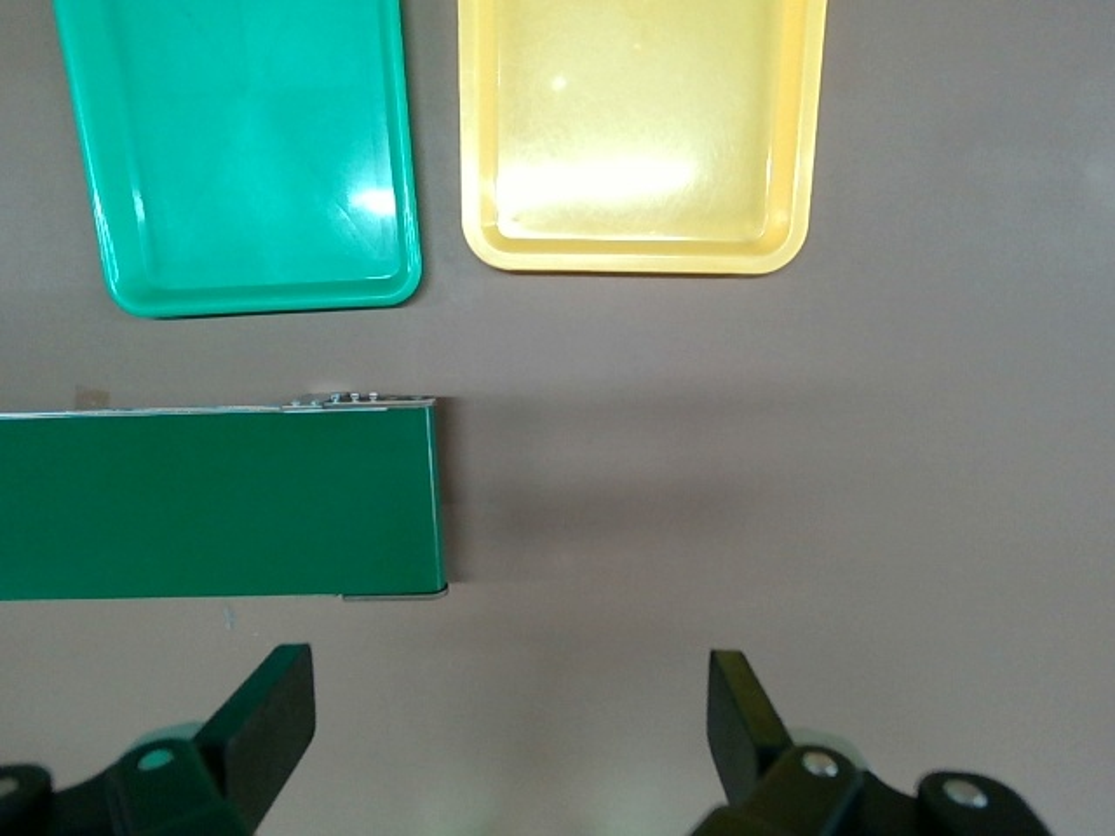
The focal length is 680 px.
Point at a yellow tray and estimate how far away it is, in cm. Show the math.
Position in the image: (795, 159)
Edges: (460, 138), (814, 138)
Size in pixels = 814 - 460 = 354 px
True size ≈ 26.7 cm
Depth = focal length × true size / size in pixels = 680 × 26.7 / 354 = 51.3 cm
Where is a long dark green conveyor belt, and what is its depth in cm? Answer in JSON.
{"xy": [209, 502], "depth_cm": 51.5}
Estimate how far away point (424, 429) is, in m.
0.51
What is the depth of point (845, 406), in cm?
56.4
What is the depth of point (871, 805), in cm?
9.9
